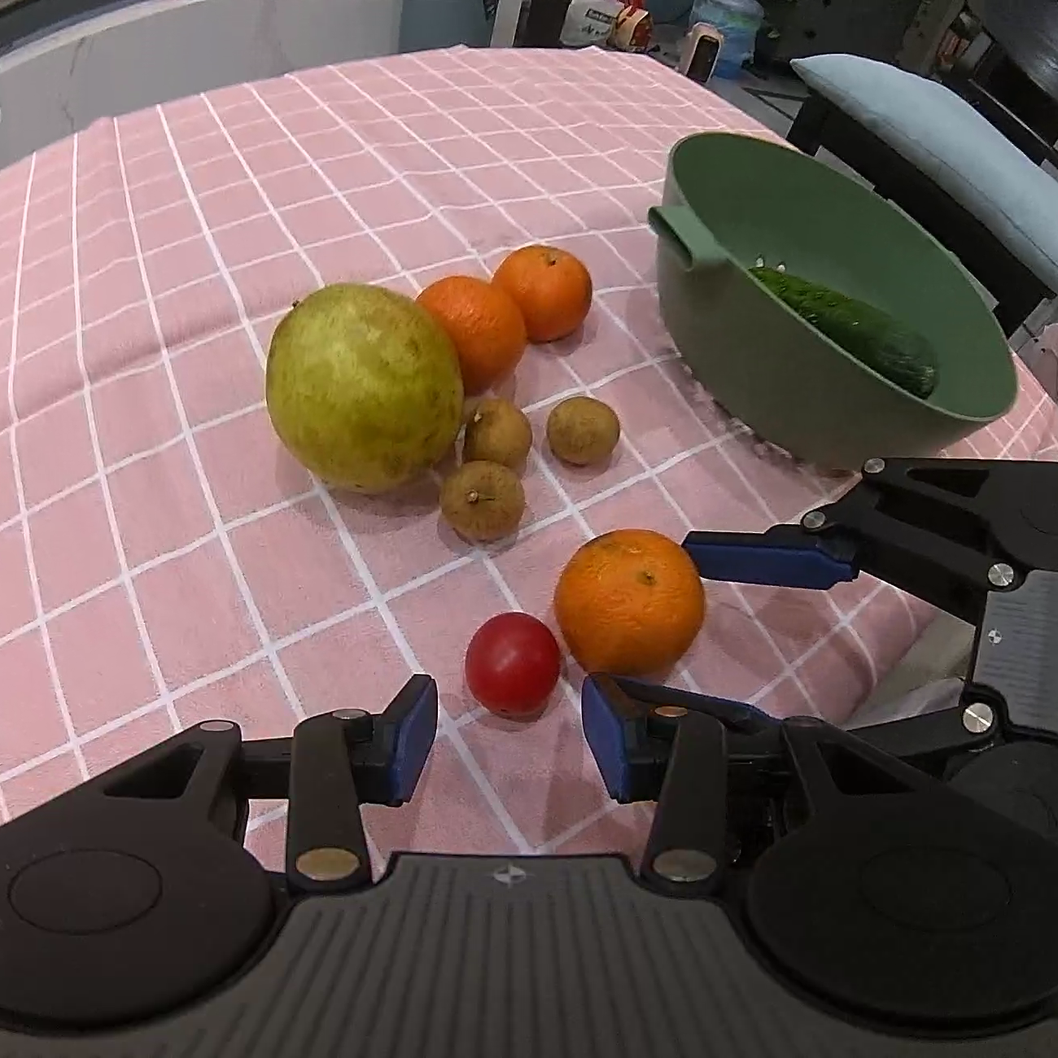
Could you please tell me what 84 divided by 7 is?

It is 12

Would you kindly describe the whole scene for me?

A table covered with a pink cloth with white grid lines holds an assortment of produce and a green basket-like container. Black gripper jaws with blue pads reach in from the bottom and right side of the view. Behind the table there is a dark seat with a pale blue cushion and some household clutter.

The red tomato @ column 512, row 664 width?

The physical width of the red tomato @ column 512, row 664 comes out to 1.1 inches.

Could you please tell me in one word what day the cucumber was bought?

Unknown

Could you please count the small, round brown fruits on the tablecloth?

Three small brown fruits

